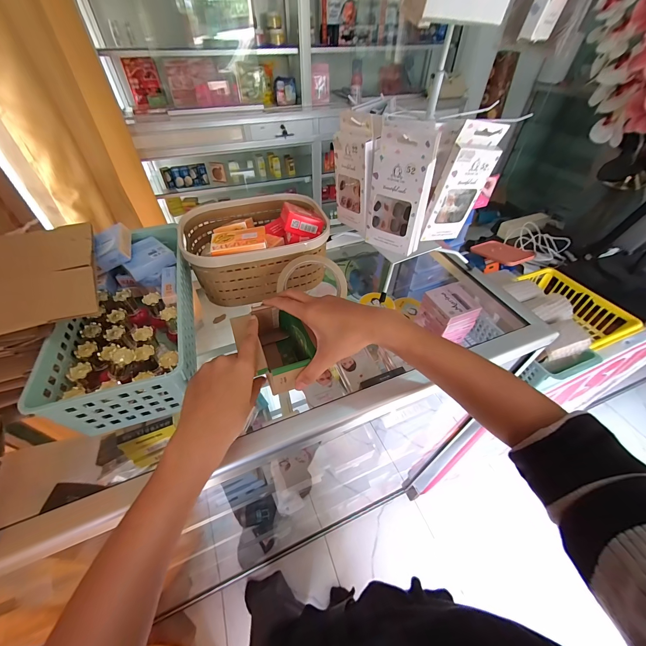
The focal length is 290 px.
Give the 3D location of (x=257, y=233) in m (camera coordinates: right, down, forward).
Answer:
(-0.089, -0.123, 0.393)

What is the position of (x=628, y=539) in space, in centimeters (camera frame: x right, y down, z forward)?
(21.1, 14.9, 19.7)

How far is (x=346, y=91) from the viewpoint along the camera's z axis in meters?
1.727

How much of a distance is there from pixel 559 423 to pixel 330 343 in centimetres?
22.6

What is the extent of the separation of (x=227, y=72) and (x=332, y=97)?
629mm

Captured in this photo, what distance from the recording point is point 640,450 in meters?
1.225

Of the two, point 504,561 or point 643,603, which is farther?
point 504,561

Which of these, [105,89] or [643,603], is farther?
[105,89]

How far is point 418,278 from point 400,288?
60 mm

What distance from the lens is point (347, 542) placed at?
42.51 inches

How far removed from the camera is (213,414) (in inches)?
10.04

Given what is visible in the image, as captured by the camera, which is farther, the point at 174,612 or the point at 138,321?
the point at 174,612

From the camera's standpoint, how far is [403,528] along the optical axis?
3.668ft

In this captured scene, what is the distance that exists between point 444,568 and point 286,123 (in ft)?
6.647

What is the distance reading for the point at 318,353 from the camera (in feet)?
1.050

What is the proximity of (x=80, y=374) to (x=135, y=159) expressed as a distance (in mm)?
1265

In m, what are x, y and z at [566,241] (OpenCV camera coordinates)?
(0.784, -0.261, 0.919)

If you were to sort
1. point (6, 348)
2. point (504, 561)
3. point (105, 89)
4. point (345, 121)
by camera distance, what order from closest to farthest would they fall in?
1. point (6, 348)
2. point (345, 121)
3. point (504, 561)
4. point (105, 89)

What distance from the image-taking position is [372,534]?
43.52 inches

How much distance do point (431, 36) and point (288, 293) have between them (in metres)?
2.135

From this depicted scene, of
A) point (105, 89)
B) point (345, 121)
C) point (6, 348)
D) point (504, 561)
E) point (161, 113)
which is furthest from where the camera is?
point (161, 113)

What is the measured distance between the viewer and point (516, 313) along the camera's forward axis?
446mm

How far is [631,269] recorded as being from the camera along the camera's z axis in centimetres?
75.5
